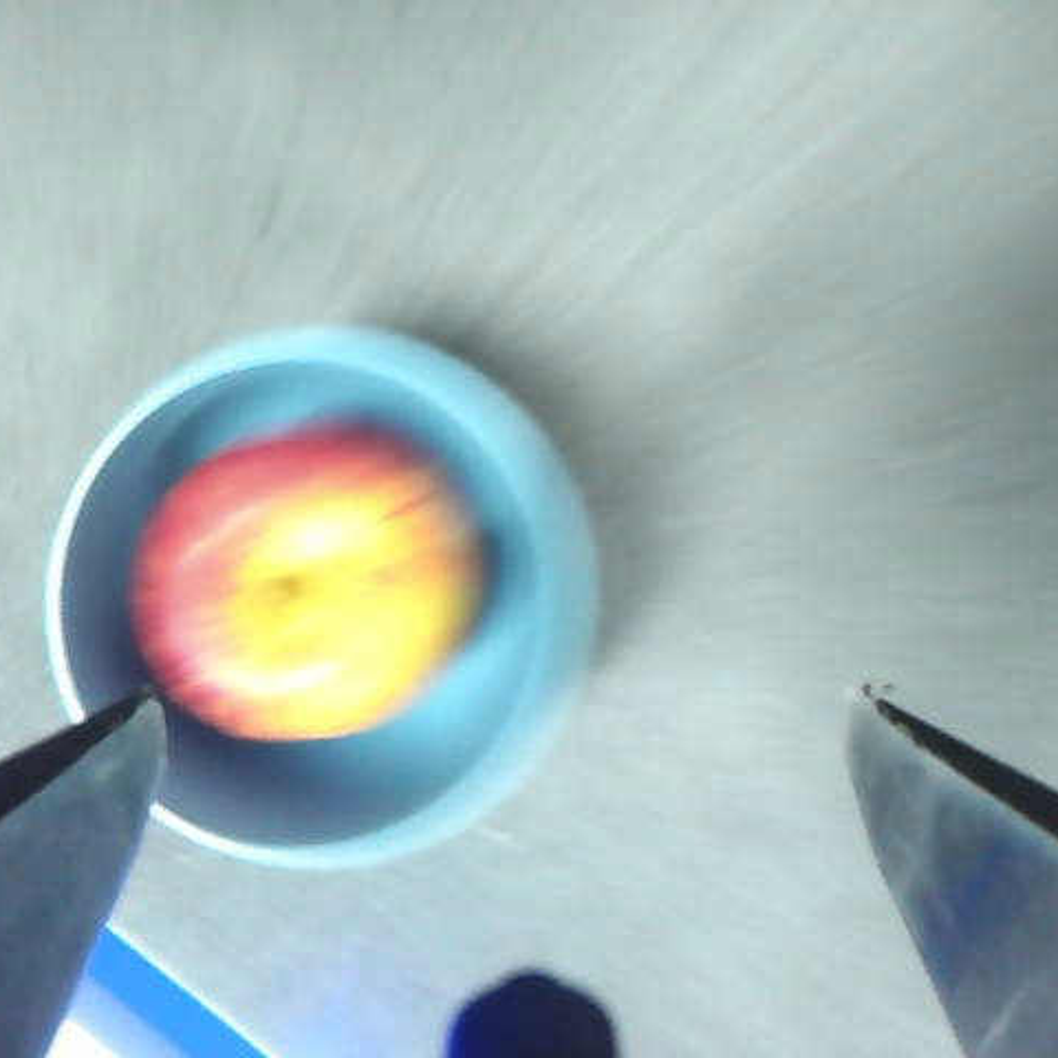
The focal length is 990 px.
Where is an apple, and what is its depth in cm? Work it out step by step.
Pixel: (307, 571)
Edge pixels: (269, 436), (344, 735)
Size in pixels = √((344 - 269)² + (735 - 436)²) = 308 px
Real size ≈ 7.0 cm
Distance = focal length · real size / size in pixels = 990 · 7.0 / 308 = 22.5 cm
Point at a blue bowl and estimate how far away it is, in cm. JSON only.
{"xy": [384, 792], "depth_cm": 24.6}
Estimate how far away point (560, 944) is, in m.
0.288
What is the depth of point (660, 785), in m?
0.286
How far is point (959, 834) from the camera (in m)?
0.090
